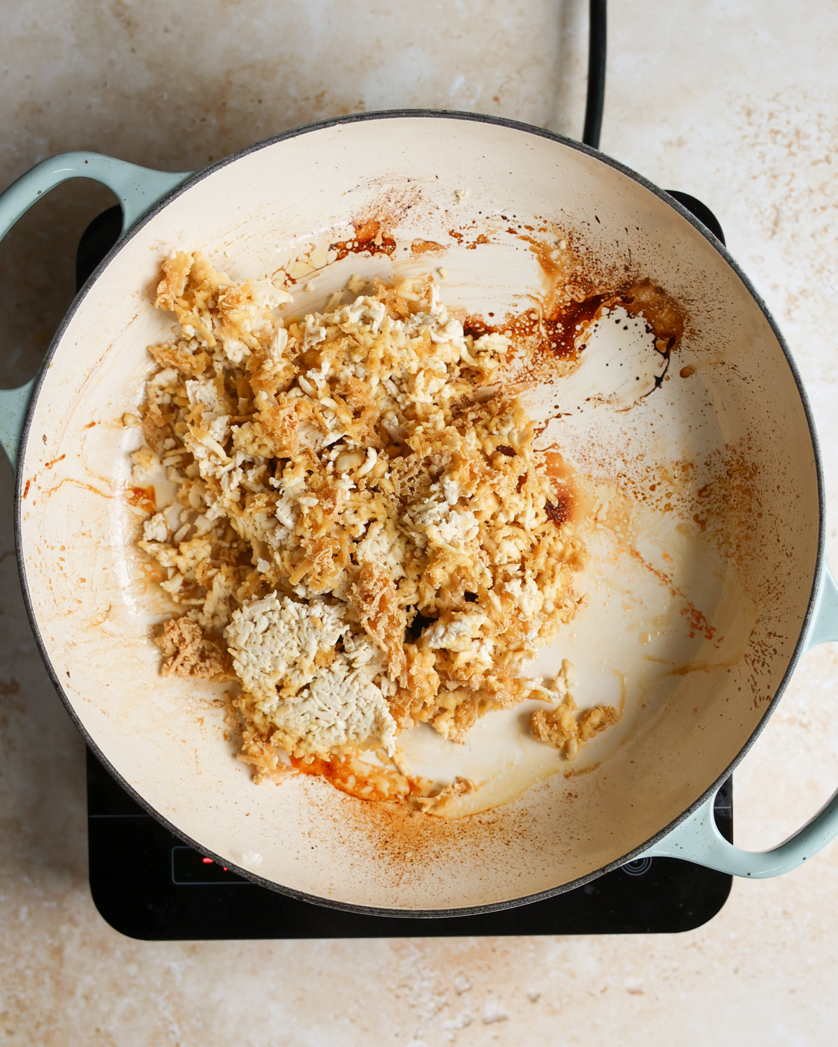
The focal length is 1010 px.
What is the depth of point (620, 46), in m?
0.42
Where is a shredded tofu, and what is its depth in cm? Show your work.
Position in the image: (351, 516)
Edges: (196, 253), (460, 789)
Span in pixels = √((460 − 196)² + (789 − 253)²) = 597 px
True span ≈ 22.4 cm
Depth = focal length × true span ÷ span in pixels = 1010 × 22.4 ÷ 597 = 37.9 cm
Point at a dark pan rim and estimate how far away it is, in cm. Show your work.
Position in the image: (536, 134)
Edges: (366, 115), (480, 913)
Span in pixels = √((480 − 366)² + (913 − 115)²) = 806 px
True span ≈ 28.5 cm
Depth = focal length × true span ÷ span in pixels = 1010 × 28.5 ÷ 806 = 35.7 cm
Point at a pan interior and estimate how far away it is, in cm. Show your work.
Position in the image: (630, 449)
Edges: (33, 412), (806, 594)
Span in pixels = √((806 − 33)² + (594 − 412)²) = 794 px
True span ≈ 30.8 cm
Depth = focal length × true span ÷ span in pixels = 1010 × 30.8 ÷ 794 = 39.2 cm
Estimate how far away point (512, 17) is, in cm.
41.5
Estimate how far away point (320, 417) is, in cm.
37.5
